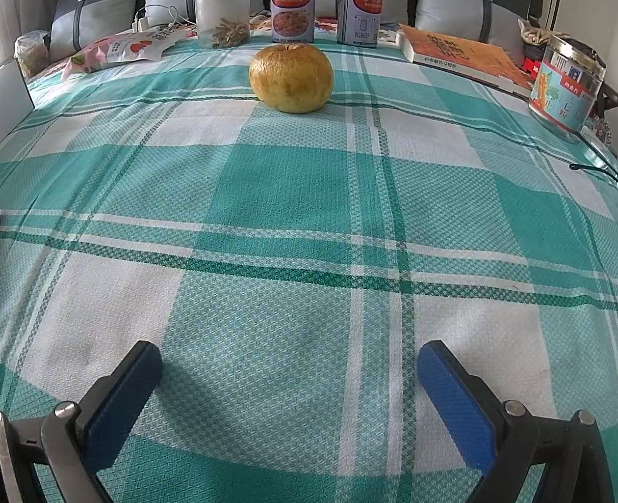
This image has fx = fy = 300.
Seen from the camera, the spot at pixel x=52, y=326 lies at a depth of 103 mm.
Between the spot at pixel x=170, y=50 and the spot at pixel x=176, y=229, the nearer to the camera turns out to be the spot at pixel x=176, y=229.
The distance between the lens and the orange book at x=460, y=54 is 341 mm.
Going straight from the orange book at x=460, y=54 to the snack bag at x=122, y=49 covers 511 mm.
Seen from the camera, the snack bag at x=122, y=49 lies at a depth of 319 mm.
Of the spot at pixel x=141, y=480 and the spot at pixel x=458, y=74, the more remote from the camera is the spot at pixel x=458, y=74.
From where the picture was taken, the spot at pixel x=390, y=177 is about 174 mm away.
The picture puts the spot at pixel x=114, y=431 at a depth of 60 mm.
